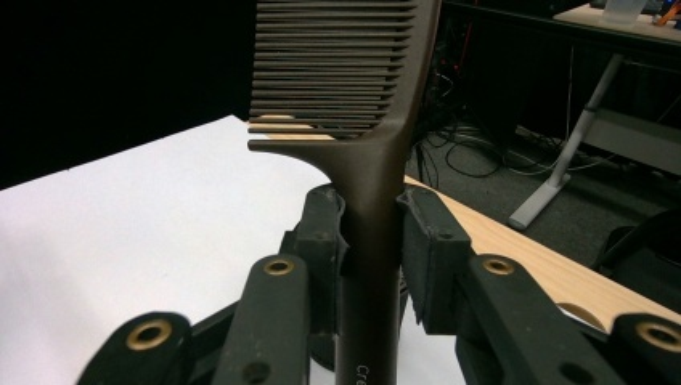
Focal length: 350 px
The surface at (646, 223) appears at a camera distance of 0.406m.
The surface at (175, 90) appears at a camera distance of 0.785m.
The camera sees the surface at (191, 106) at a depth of 0.829m.
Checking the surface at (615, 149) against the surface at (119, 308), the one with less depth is the surface at (119, 308).
